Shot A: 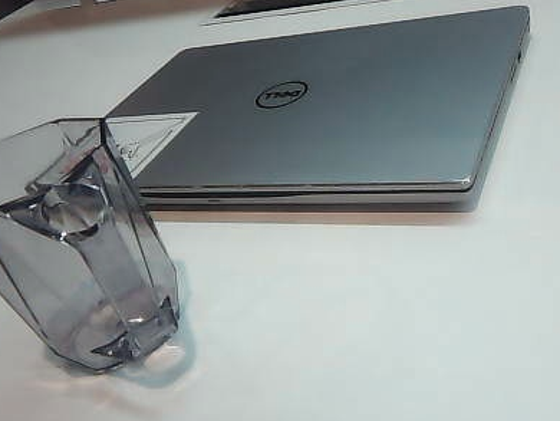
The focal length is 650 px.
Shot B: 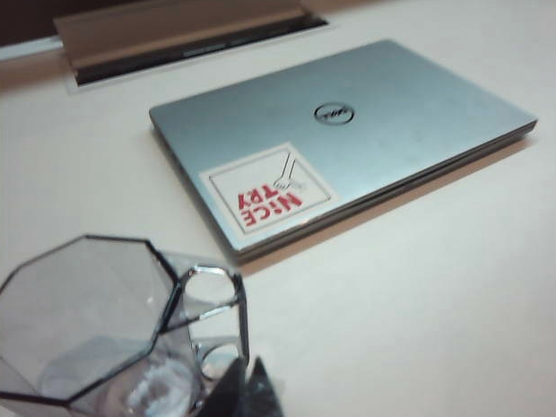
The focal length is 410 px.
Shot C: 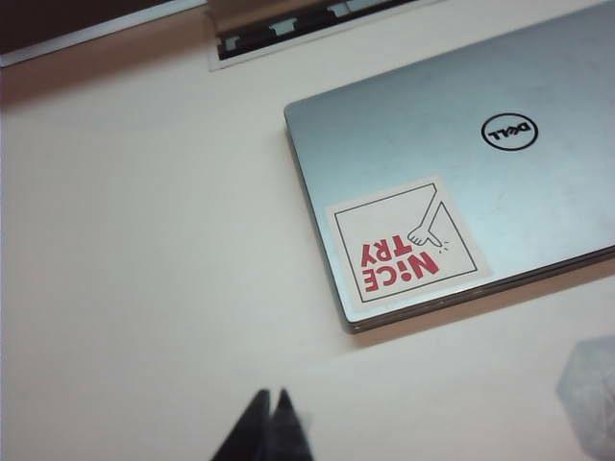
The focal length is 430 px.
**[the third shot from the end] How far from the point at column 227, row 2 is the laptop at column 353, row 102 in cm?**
43.4

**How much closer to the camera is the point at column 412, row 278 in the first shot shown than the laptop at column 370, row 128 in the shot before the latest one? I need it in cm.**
8.3

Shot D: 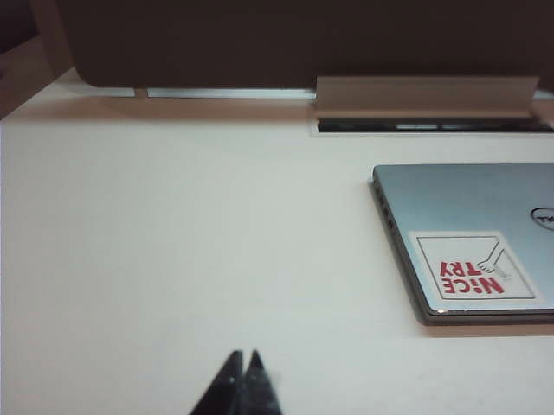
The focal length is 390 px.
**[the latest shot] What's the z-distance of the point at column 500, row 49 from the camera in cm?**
64.2

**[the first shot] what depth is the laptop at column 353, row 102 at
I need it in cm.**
42.9

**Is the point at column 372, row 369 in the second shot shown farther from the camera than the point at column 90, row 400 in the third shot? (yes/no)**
no

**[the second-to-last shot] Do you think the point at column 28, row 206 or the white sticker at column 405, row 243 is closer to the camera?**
white sticker at column 405, row 243

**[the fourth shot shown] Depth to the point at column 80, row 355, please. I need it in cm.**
30.0

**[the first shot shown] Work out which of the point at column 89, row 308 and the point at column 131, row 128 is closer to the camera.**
point at column 89, row 308

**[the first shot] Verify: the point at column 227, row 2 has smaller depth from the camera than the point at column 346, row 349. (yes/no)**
no

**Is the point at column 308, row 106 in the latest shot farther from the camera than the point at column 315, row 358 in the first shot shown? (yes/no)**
yes

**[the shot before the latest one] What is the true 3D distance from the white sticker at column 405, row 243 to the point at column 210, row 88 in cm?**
29.9

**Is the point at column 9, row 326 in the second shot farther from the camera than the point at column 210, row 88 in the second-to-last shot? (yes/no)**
no

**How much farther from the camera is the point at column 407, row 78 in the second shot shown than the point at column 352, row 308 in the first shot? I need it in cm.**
15.1

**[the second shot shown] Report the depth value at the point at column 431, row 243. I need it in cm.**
31.2

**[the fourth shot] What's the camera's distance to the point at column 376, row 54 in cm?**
65.1

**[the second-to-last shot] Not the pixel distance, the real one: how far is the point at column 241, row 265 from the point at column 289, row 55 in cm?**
26.4

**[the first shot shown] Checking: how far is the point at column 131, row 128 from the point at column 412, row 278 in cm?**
28.5

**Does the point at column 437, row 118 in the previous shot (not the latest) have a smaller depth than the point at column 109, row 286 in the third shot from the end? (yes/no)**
no

